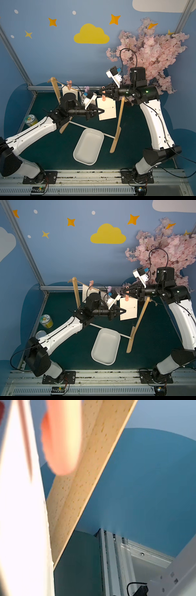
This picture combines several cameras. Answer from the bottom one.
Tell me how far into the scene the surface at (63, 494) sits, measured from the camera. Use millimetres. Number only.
184
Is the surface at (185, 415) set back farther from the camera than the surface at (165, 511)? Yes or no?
No
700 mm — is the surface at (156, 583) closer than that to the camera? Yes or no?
Yes
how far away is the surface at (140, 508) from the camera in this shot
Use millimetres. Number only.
718
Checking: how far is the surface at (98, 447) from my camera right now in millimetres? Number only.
156
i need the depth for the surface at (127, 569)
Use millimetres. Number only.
672
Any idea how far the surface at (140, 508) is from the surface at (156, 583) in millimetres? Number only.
293
